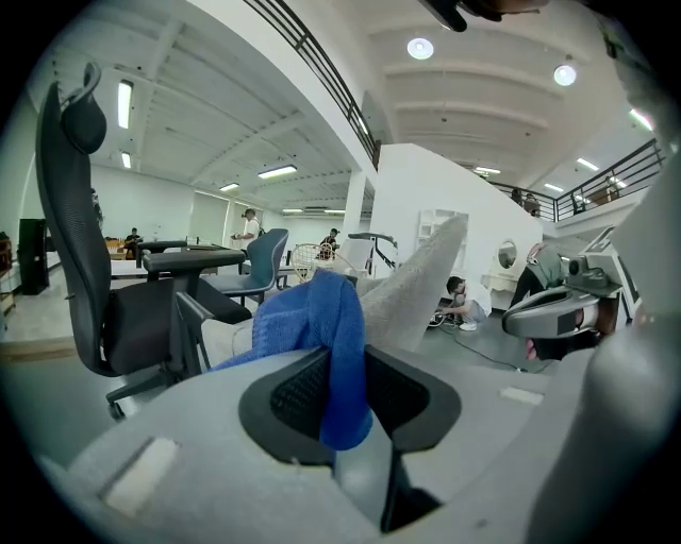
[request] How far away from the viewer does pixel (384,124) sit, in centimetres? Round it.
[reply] 398 centimetres
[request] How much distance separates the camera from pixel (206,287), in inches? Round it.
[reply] 25 inches
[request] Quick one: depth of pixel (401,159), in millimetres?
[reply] 3355 millimetres
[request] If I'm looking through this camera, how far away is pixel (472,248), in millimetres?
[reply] 2764 millimetres
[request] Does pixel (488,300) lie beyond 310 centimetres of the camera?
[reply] No
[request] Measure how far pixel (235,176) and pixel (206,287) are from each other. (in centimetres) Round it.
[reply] 508 centimetres
